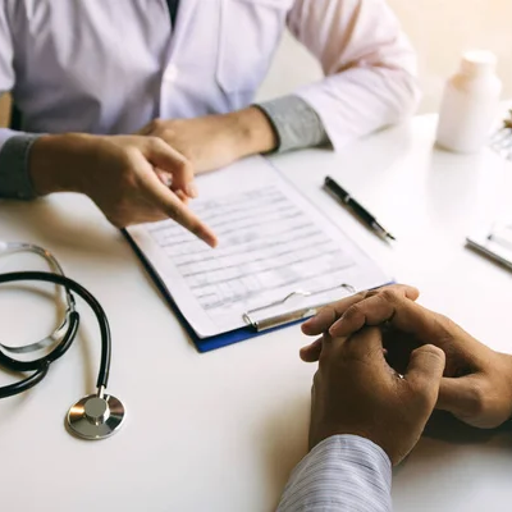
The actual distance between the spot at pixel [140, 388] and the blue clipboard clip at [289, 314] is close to 0.16 m.
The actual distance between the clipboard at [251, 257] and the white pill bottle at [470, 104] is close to 0.34 m.
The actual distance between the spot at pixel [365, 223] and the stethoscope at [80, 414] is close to 0.38 m.
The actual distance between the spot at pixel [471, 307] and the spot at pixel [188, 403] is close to 0.29 m.
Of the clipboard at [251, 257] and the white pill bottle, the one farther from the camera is the white pill bottle.
